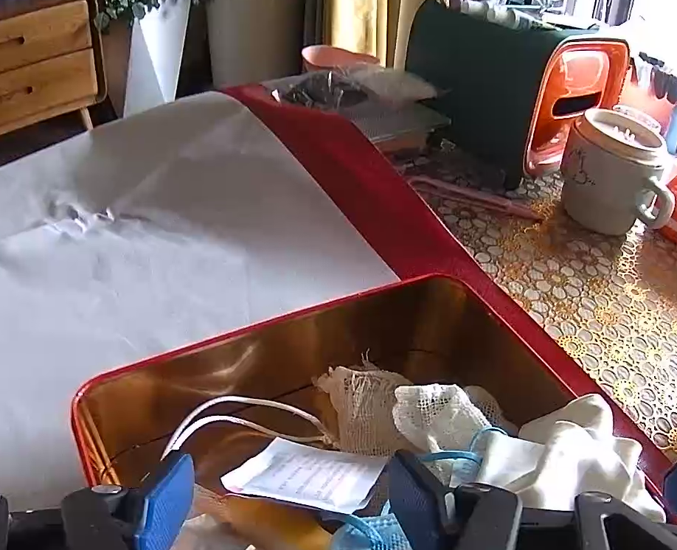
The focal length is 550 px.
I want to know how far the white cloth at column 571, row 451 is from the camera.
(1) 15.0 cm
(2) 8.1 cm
1

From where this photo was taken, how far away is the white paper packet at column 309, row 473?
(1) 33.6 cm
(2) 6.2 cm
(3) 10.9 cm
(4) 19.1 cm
4

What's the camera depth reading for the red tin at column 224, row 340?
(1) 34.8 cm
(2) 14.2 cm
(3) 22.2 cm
3

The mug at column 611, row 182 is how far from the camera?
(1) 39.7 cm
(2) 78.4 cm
1

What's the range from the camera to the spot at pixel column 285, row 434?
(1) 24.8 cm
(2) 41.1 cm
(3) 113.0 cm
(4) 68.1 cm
1

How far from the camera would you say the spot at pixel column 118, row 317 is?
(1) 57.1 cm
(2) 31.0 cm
2

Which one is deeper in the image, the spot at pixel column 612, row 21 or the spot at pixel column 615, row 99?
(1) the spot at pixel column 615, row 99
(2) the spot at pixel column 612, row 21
2

